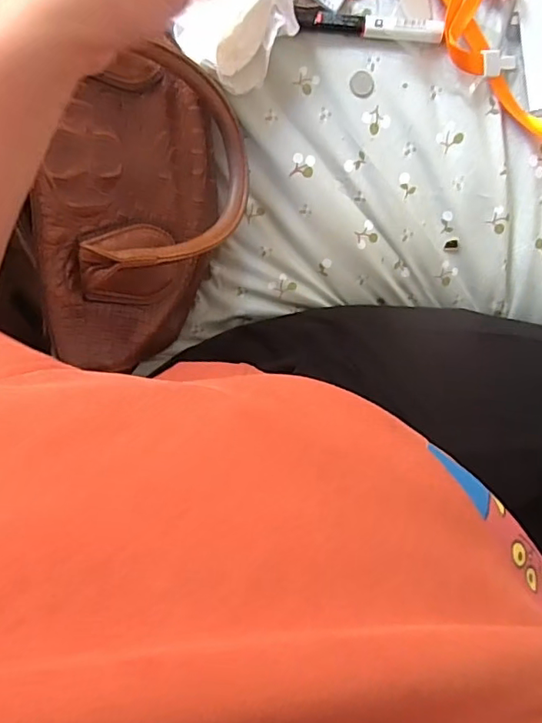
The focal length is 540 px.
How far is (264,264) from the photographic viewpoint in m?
0.493

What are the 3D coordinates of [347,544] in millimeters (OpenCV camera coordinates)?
(25, 59, 180)

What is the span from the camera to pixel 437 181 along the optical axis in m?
0.456

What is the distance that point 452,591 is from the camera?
0.195 metres

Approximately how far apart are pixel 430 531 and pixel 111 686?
5.21 inches

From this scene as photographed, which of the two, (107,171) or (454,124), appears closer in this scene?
(107,171)

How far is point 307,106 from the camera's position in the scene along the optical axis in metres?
0.445

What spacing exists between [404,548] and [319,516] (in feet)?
0.119

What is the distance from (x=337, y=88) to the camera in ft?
1.441

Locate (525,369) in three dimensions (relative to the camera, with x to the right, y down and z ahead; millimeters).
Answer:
(205, 6, 427)

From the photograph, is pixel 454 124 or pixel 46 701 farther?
pixel 454 124

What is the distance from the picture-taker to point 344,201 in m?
0.470

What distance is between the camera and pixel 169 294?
1.406 ft

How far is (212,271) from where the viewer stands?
502 millimetres

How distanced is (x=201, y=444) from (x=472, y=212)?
383mm

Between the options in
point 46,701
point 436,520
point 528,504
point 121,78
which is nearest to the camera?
point 46,701

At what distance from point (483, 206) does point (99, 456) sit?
41.3 centimetres

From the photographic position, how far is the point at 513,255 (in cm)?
47.6

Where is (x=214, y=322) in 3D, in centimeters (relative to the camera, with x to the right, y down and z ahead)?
(-5.3, -3.8, 51.0)

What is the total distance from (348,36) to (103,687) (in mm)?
468

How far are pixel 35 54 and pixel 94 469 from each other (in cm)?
19.7

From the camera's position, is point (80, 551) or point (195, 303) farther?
point (195, 303)

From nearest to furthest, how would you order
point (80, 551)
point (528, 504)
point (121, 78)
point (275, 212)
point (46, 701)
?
point (46, 701) → point (80, 551) → point (121, 78) → point (528, 504) → point (275, 212)
